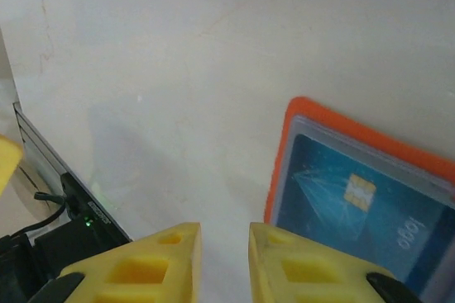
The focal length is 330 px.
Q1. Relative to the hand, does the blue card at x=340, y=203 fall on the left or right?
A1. right

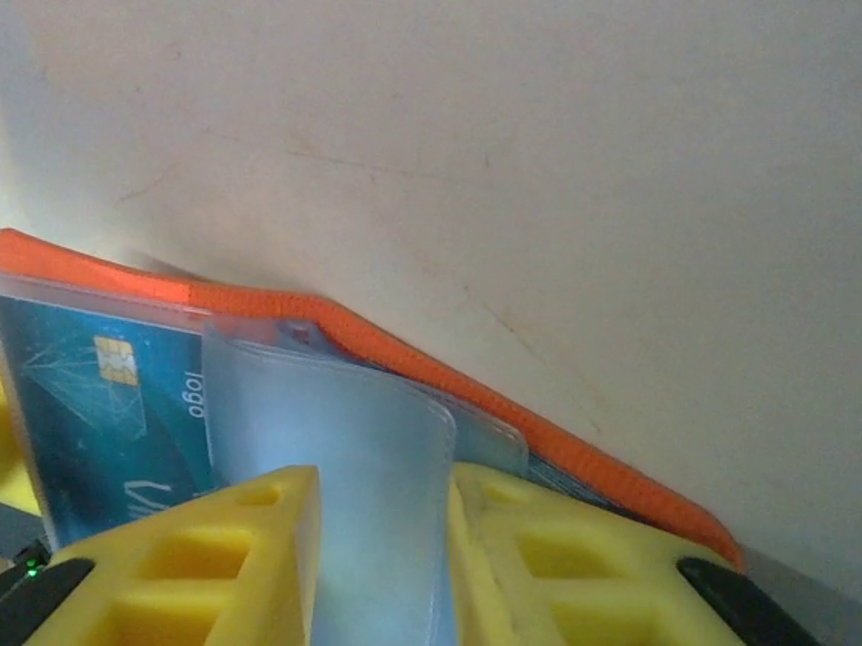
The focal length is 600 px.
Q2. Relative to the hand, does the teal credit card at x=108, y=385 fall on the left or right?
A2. left

